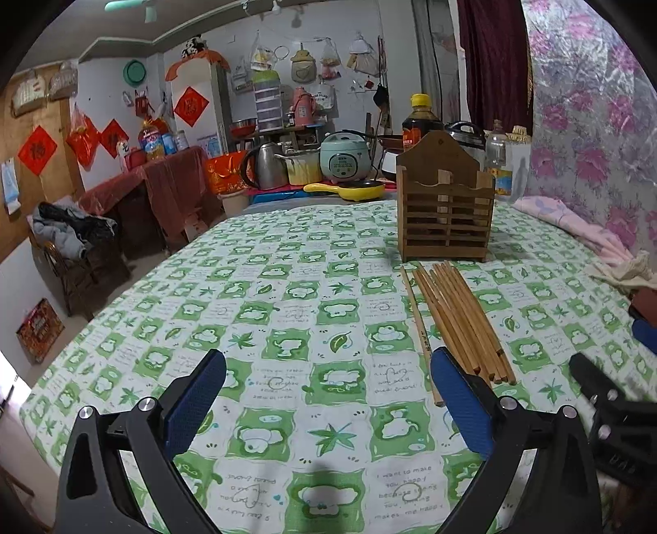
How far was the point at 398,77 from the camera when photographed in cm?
165.5

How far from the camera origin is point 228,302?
0.298 metres

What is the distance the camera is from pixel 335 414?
0.161 m

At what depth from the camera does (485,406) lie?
6.4cm

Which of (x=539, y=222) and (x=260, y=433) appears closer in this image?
(x=260, y=433)

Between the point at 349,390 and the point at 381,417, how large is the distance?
0.113 feet

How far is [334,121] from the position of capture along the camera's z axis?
2.131 meters

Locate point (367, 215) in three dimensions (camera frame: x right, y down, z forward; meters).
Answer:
(0.090, -0.154, 0.582)

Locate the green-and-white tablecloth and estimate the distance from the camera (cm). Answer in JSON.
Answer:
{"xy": [288, 321], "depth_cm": 26.1}

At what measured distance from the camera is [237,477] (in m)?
0.114

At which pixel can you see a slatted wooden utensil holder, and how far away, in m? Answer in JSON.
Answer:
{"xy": [446, 210], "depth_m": 0.322}

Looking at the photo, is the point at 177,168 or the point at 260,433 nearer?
the point at 260,433

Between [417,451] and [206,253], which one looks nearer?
[417,451]

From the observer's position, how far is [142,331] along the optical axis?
24.4 centimetres

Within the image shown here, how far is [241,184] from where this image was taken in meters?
1.900

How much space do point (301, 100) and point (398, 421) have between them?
2283mm

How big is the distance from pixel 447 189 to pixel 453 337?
0.205 metres

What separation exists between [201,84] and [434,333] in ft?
8.915

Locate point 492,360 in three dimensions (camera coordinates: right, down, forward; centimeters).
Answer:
(14.2, 7.0, 17.9)
